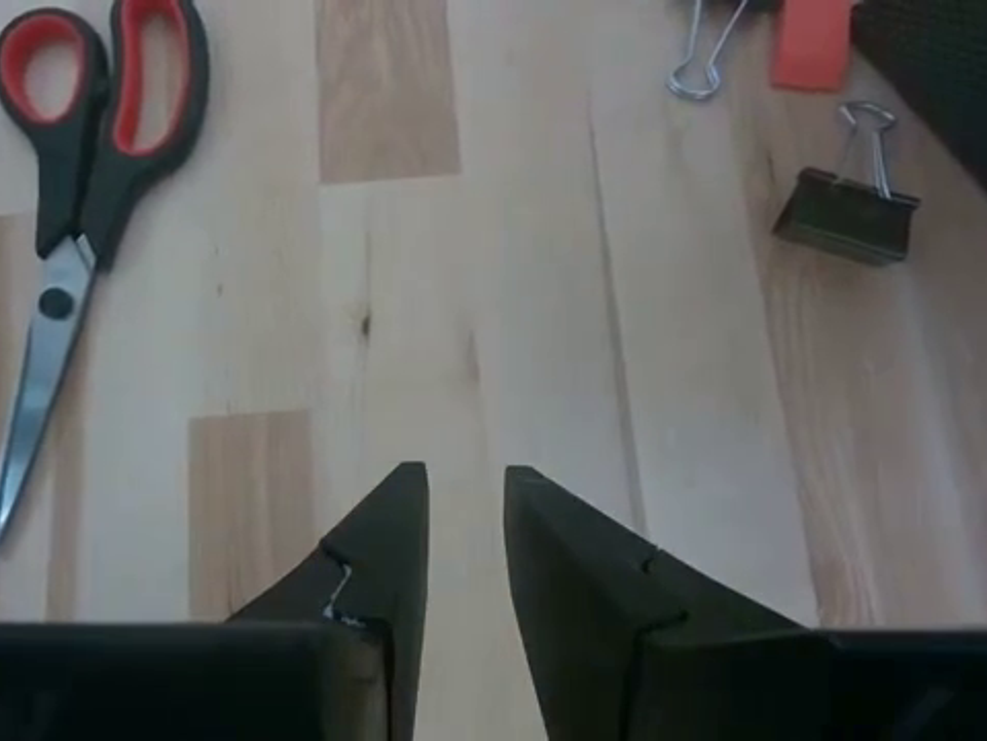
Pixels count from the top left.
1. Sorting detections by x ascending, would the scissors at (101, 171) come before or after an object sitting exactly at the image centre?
before
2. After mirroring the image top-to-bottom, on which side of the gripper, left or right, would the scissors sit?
left
